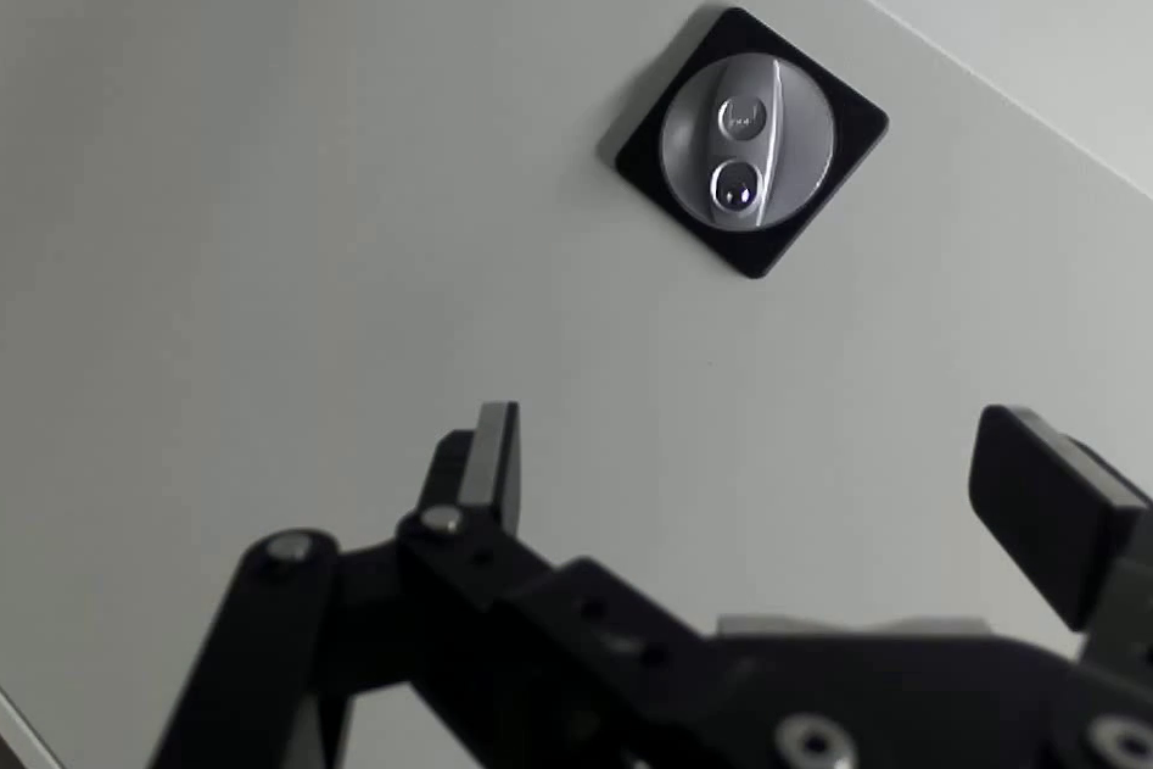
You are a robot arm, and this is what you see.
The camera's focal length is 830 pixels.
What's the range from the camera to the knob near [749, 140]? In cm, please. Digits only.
37.3
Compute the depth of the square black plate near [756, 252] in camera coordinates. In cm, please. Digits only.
38.8
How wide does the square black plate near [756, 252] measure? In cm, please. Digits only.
10.1
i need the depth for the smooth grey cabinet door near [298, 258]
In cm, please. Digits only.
46.1
